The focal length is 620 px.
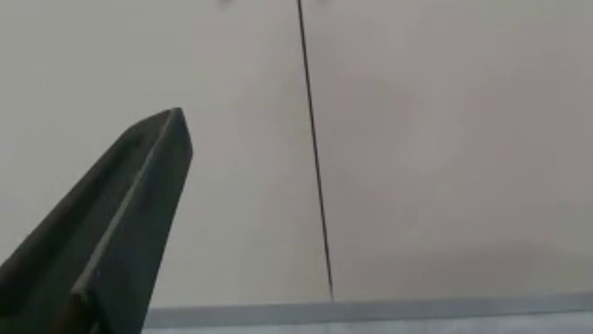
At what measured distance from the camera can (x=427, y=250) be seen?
0.69 meters

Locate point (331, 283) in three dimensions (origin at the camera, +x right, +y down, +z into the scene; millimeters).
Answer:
(43, 138, 730)

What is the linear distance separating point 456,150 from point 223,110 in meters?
0.23

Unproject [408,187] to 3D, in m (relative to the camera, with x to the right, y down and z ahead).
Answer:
(0.118, 0.021, 0.629)

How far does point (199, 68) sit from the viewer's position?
0.55 metres

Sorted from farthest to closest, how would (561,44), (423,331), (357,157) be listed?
(423,331)
(357,157)
(561,44)

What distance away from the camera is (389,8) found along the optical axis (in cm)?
50.0

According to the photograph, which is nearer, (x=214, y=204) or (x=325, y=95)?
(x=325, y=95)

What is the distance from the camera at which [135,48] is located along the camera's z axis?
536mm

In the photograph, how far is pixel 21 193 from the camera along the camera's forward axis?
650 millimetres

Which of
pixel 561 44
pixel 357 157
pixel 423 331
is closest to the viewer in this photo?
pixel 561 44

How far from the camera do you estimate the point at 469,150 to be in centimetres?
59.3

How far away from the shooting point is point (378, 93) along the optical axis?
1.819ft

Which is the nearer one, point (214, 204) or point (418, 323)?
point (214, 204)

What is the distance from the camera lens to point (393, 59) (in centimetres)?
53.0

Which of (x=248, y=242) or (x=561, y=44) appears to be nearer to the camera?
(x=561, y=44)

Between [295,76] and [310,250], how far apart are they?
0.750ft

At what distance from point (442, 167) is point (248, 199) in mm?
203

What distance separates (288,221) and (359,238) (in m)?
0.08

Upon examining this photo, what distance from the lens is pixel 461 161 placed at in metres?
0.60

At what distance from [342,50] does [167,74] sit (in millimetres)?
155

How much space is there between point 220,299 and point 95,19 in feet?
1.21

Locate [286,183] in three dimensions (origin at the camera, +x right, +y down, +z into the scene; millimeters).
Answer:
(-9, 17, 630)
